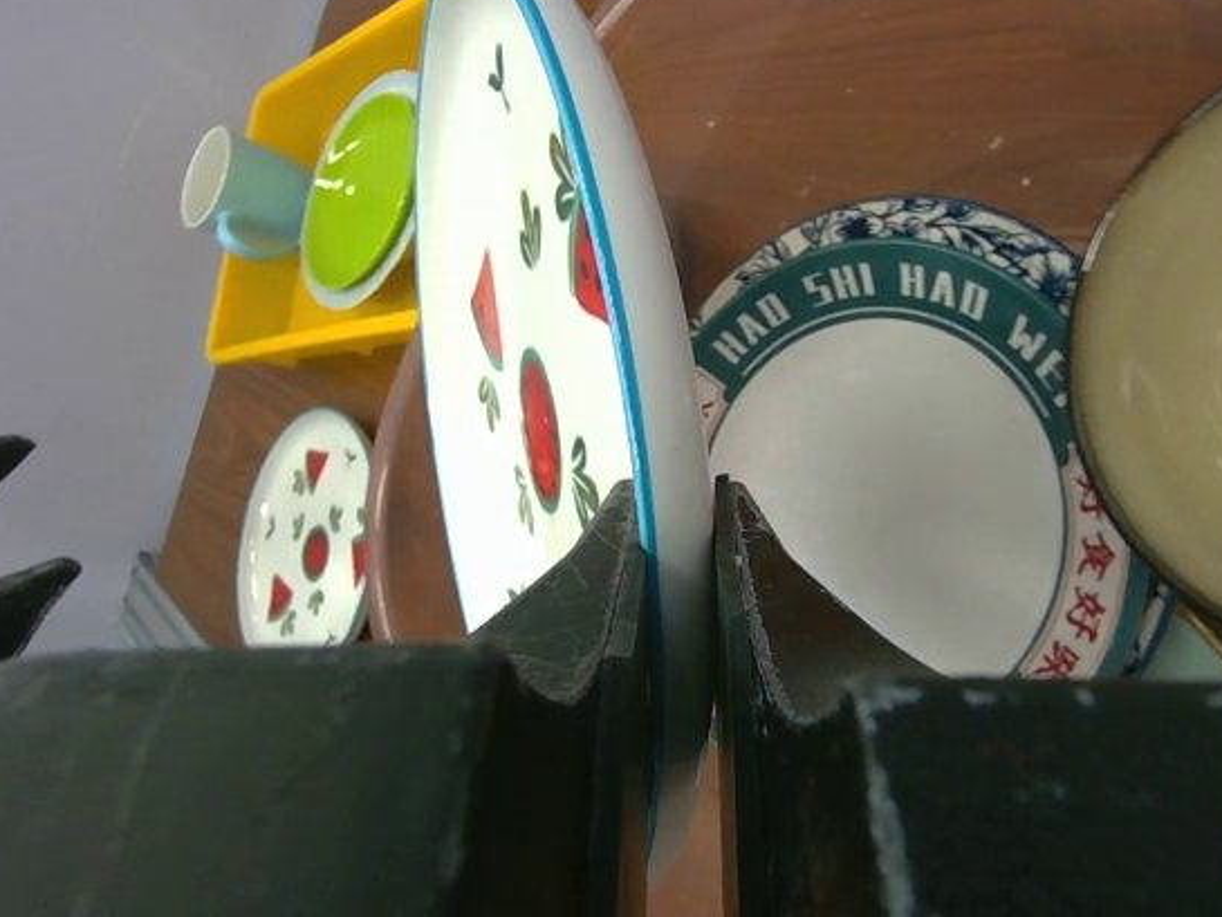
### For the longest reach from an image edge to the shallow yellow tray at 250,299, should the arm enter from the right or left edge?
right

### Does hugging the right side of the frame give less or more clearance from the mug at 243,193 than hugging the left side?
more

